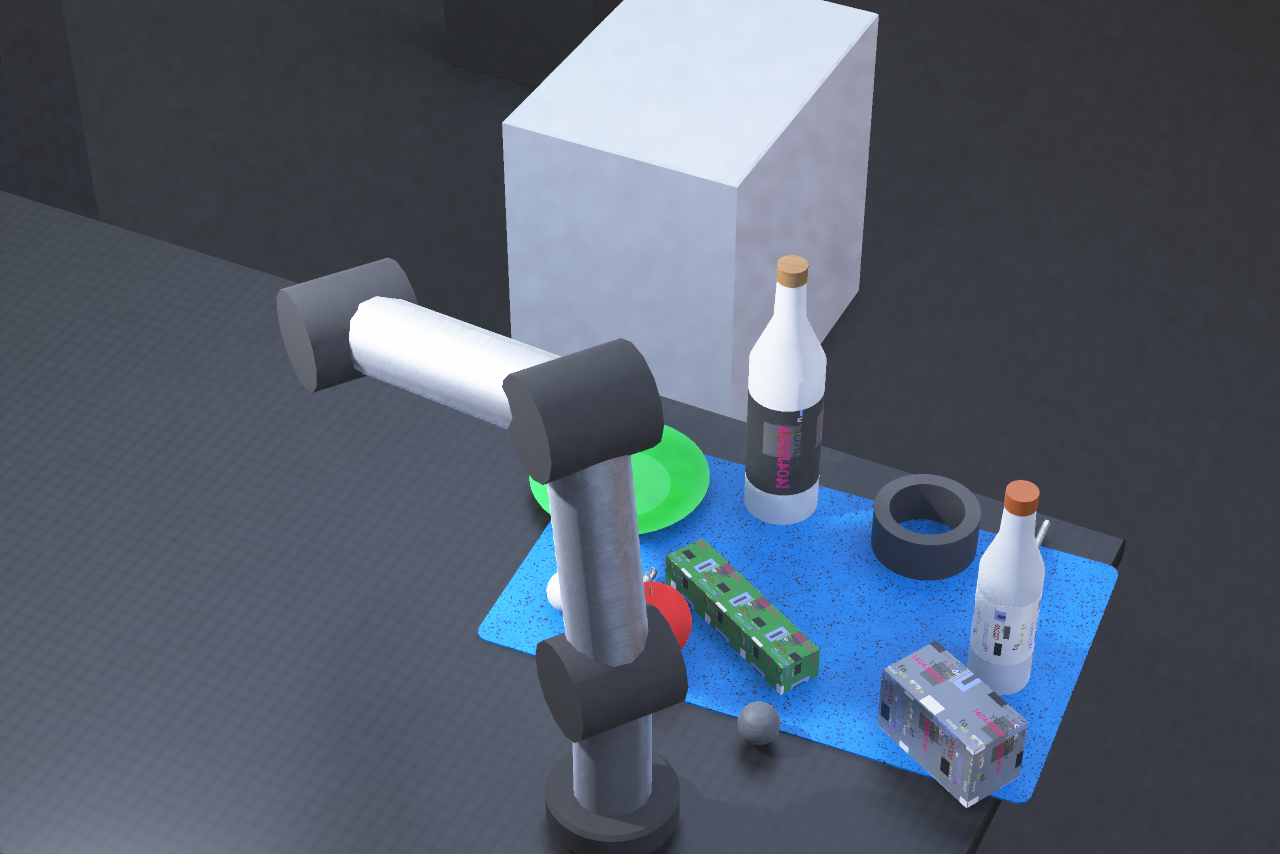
- How far from the ball at (758, 723) is the surface at (739, 415) (metres)? Digits only.
= 1.68
- How far off is the box at (742, 616) from whoever took this picture (metres)? Digits only.
= 2.31
- Tell me whether the ball at (758, 723) is closer to the camera than the surface at (740, 402).
= yes
- What is the direct line distance between the bottle at (1008, 596) and the box at (742, 616) (metres)? Digits only.
= 0.26
- Now find how far the surface at (338, 324) is from the surface at (1199, 85). In metres, please. Digits only.
= 3.16
- Give me the depth of the bottle at (1008, 596). In metres, please. Digits only.
= 2.20
- Camera-wise, the surface at (660, 522) or the surface at (338, 324), which is closer?
= surface at (338, 324)
- How far is the surface at (1199, 85) from where the picture was taken (metres)? Digits only.
= 4.81
